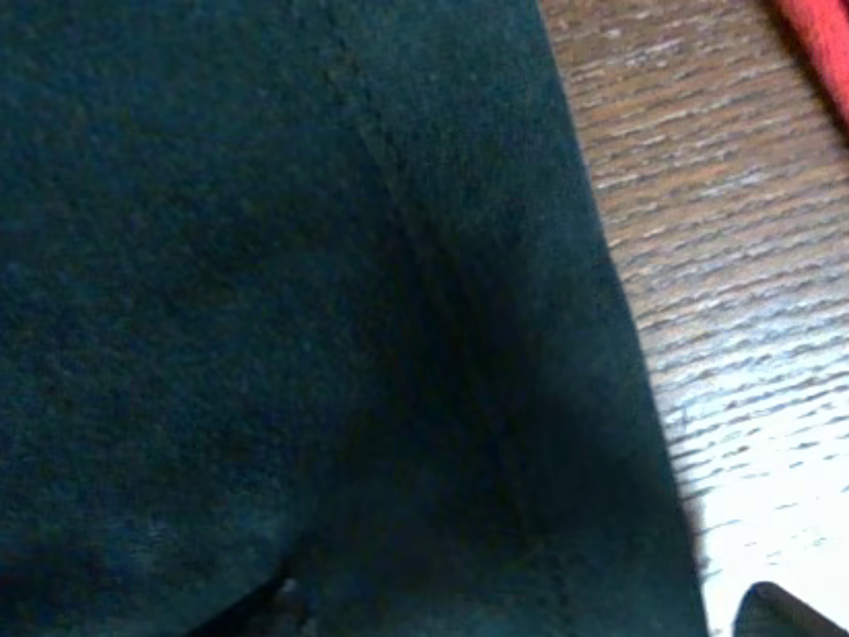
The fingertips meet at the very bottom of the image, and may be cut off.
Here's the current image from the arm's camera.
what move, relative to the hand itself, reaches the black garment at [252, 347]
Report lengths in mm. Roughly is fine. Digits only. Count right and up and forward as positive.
(-35, +37, +10)
